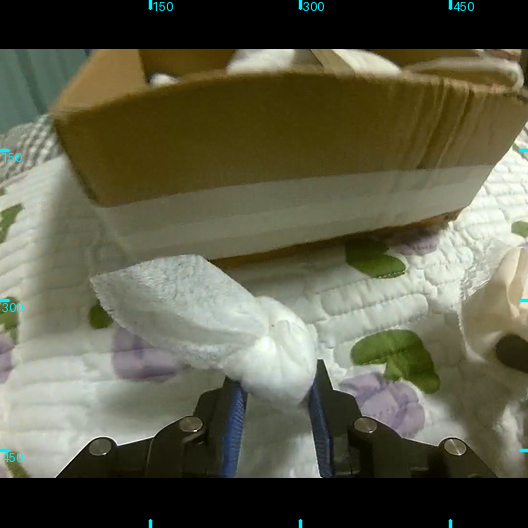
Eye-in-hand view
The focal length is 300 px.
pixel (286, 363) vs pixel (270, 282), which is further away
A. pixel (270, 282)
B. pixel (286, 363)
A. pixel (270, 282)
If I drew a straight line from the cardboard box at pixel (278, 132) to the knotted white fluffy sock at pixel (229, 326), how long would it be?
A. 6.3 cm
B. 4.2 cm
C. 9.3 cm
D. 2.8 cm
A. 6.3 cm
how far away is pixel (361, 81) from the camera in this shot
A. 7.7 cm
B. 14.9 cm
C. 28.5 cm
A. 7.7 cm
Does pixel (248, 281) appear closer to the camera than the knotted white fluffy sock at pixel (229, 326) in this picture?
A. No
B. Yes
A. No
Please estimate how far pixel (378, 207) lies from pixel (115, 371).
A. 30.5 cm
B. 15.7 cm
B. 15.7 cm
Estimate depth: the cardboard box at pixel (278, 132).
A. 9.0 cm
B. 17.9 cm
A. 9.0 cm
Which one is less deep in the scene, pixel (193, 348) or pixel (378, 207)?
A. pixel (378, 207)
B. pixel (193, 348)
B. pixel (193, 348)
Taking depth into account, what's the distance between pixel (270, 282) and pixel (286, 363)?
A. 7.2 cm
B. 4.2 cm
A. 7.2 cm
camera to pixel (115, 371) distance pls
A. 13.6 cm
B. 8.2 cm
A. 13.6 cm
